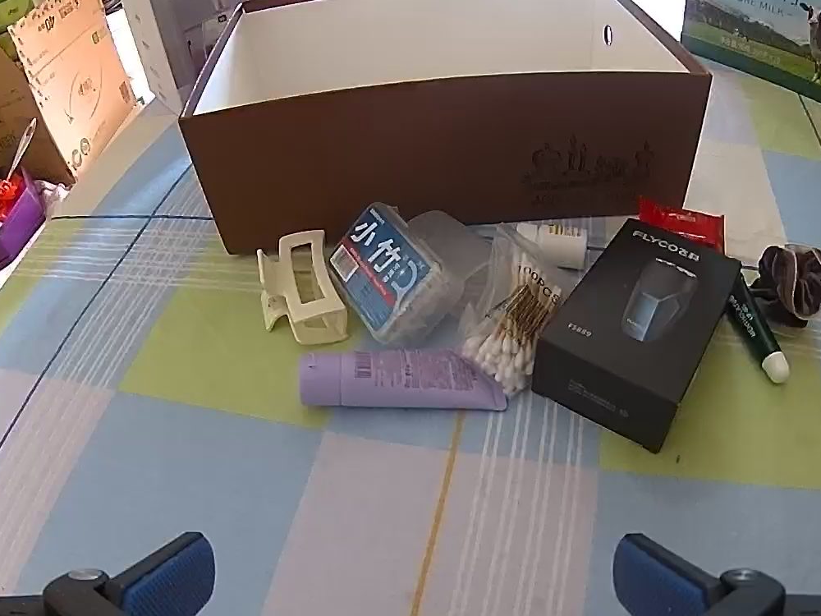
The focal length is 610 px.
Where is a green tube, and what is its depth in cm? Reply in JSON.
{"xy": [755, 328], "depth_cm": 33.5}
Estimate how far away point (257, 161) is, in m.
0.362
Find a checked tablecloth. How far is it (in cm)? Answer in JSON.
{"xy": [181, 459], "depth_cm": 32.6}
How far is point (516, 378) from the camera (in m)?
0.326
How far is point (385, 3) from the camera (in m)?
0.488
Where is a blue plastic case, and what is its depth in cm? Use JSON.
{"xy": [398, 274], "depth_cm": 34.1}
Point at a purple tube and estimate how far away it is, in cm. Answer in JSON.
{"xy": [398, 379], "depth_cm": 32.4}
